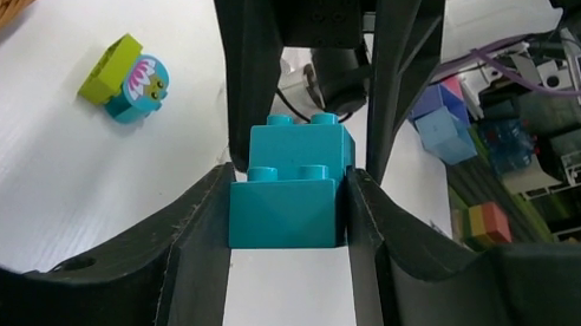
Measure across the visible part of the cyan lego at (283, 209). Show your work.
Actual size ≈ 1.9 cm
Opposite edges: (283, 181), (283, 247)
Apparent size = 247 − 181 = 66 px
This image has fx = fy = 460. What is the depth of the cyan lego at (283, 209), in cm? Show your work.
Distance from the camera = focal length × actual size ÷ apparent size = 460 × 1.9 ÷ 66 = 13.2 cm
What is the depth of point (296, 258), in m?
0.539
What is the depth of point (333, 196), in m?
0.131
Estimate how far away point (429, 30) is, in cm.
18.5
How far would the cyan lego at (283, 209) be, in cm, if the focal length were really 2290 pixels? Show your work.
Distance from the camera = focal length × actual size ÷ apparent size = 2290 × 1.9 ÷ 66 = 65.9 cm
